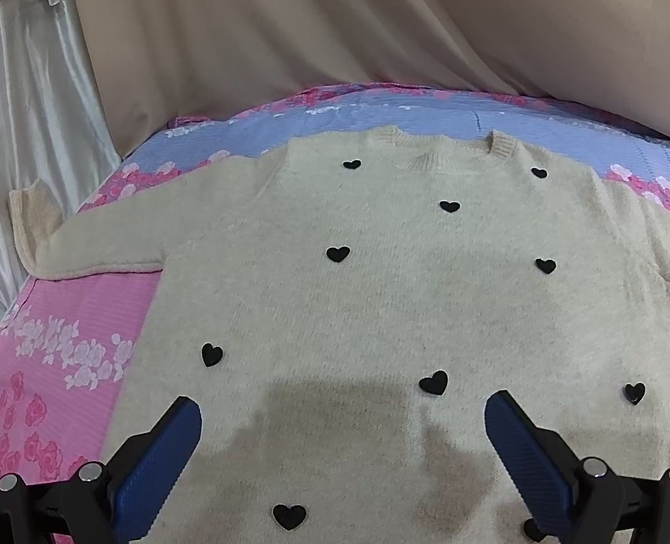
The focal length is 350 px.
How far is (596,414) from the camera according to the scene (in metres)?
0.18

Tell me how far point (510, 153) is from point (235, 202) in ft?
1.09

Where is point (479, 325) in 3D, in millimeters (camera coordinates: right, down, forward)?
(108, 38, 243)

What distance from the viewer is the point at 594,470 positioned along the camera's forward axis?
0.184ft

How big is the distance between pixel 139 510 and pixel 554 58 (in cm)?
66.5

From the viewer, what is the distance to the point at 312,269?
304 millimetres

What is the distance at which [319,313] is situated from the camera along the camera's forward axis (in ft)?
0.89

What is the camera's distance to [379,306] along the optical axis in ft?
0.88

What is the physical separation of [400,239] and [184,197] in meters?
0.29

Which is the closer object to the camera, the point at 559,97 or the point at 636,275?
the point at 636,275

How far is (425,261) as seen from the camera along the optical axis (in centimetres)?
29.2

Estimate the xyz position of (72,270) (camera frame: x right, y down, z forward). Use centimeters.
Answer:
(-35.6, -1.0, 38.0)

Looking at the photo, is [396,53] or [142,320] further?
[396,53]

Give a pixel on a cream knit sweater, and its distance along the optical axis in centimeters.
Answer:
(398, 312), 26.2 centimeters

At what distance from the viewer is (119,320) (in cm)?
31.8

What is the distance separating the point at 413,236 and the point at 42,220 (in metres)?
0.56

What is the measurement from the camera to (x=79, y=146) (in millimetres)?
474
